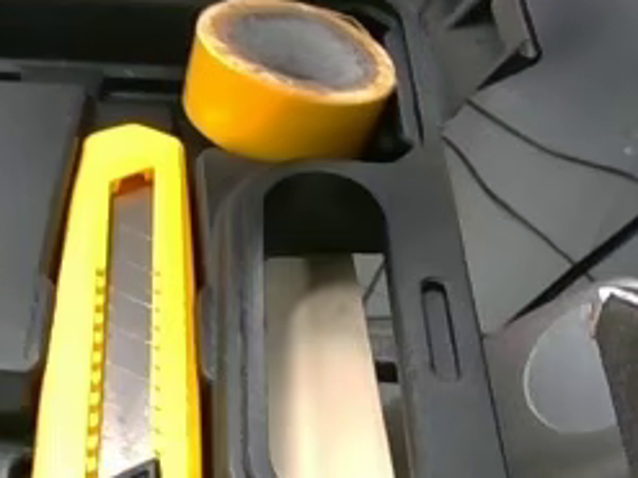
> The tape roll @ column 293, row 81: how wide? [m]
0.043 m
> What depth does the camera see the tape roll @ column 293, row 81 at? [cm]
21.6 cm
